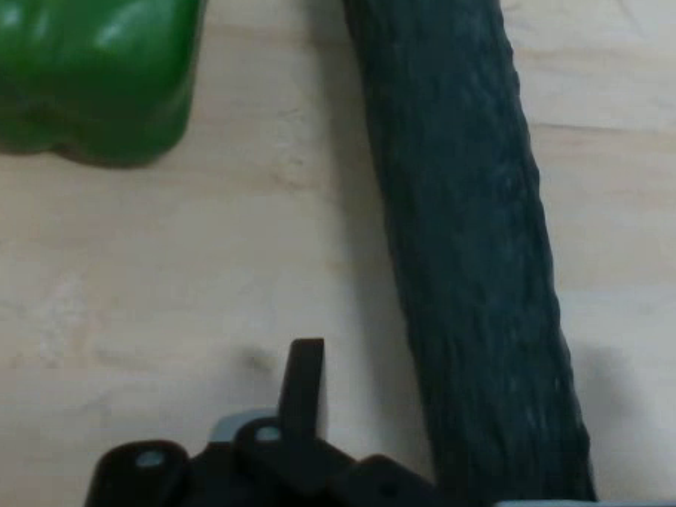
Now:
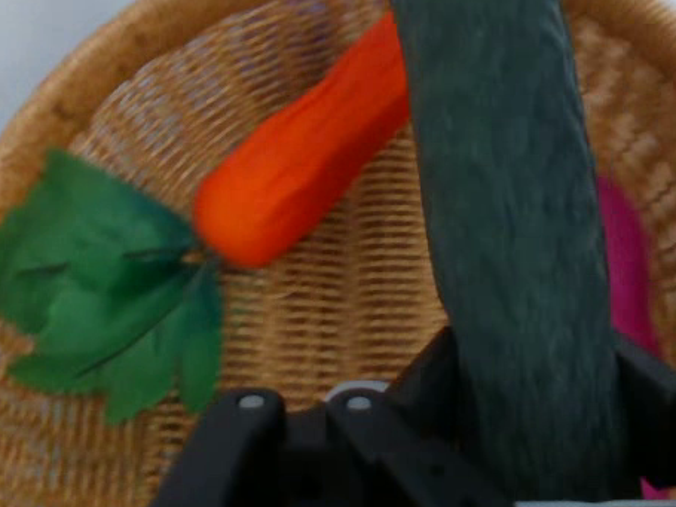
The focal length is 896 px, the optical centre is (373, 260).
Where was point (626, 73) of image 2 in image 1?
out of view
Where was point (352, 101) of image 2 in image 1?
out of view
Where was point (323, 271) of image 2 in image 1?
out of view
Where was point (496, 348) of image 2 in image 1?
moved
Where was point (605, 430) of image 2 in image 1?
moved
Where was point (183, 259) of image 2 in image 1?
out of view
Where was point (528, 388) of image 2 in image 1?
moved
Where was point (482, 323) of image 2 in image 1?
moved
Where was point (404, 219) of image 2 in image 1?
out of view
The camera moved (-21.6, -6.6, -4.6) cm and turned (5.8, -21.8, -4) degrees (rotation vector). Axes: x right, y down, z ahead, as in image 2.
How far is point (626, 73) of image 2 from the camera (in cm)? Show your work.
In image 1: out of view, so can't triangulate
Depth ≈ 32.0 cm
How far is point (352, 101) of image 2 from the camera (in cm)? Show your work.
In image 1: out of view, so can't triangulate
Depth ≈ 32.9 cm
